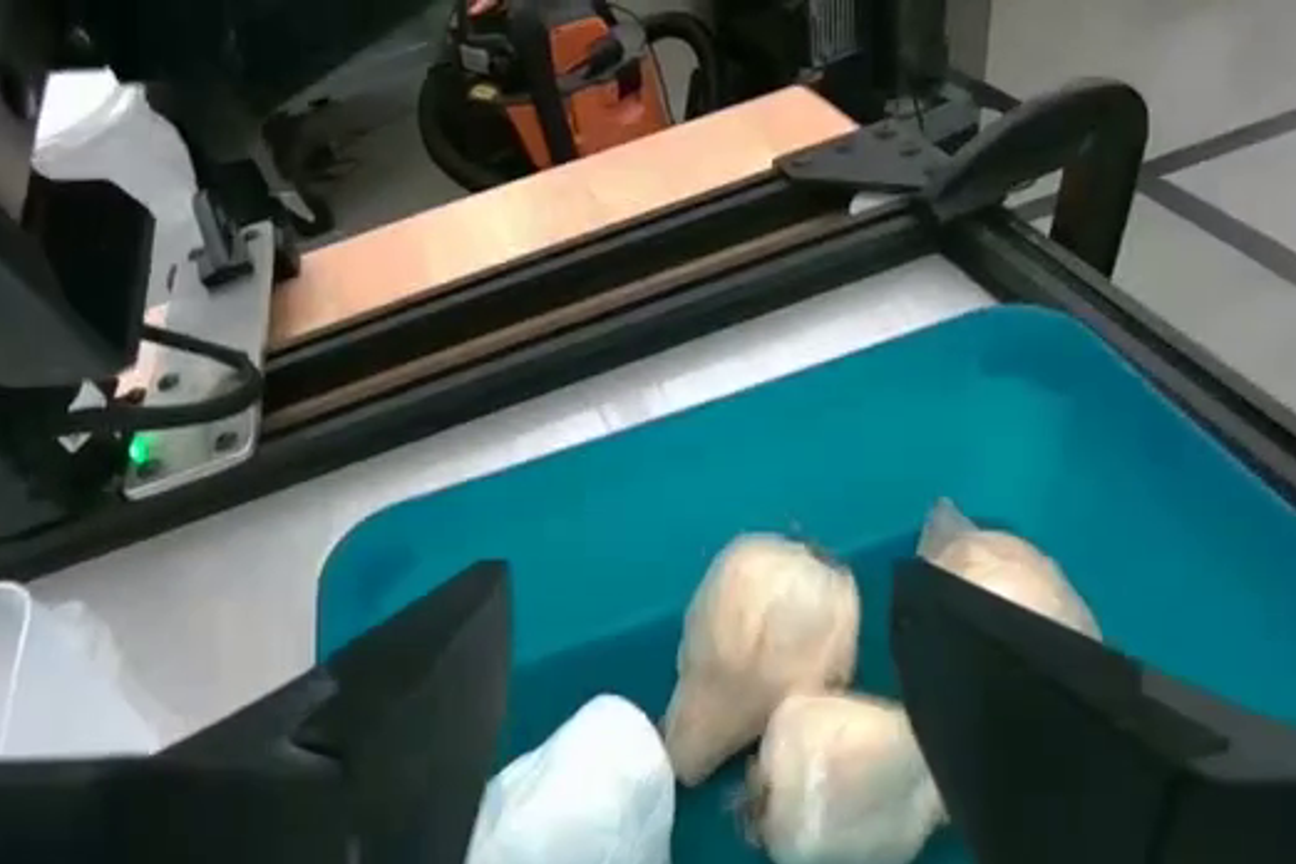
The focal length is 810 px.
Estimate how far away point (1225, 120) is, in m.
1.848
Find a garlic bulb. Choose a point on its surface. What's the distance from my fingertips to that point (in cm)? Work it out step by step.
Where the fingertips would meet: at (706, 589), depth ~ 10.9 cm
Garlic bulb: at (770, 616), depth ~ 18.1 cm
Forward = object depth - fingertip depth = 18.1 - 10.9 = 7.2 cm
Right of the fingertips ~ 2.1 cm
Down from the fingertips ~ 1.9 cm
Total distance = sqrt(forward**2 + right**2 + down**2) = sqrt(7.2**2 + 2.1**2 + 1.9**2) = 7.7 cm
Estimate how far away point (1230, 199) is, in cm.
164.9
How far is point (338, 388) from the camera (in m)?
0.320
